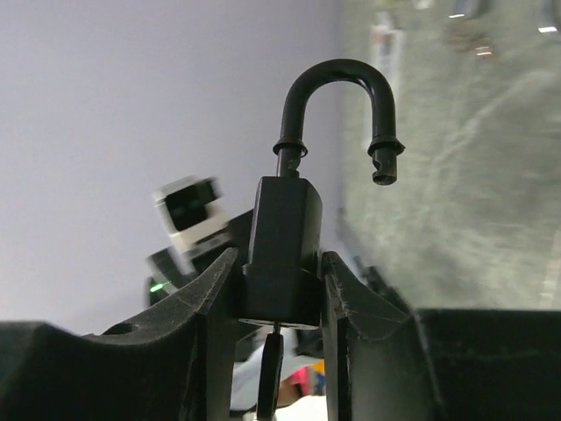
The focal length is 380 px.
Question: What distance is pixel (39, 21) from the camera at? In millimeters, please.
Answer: 611 mm.

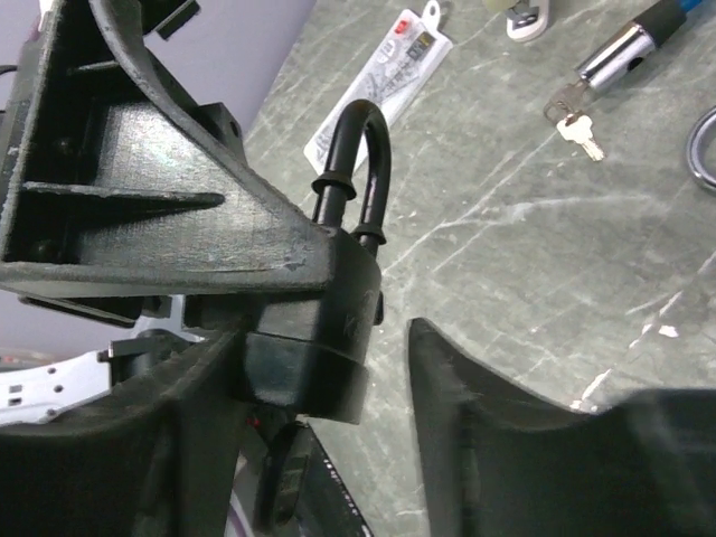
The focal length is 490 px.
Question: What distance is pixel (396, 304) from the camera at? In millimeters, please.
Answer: 405 mm.

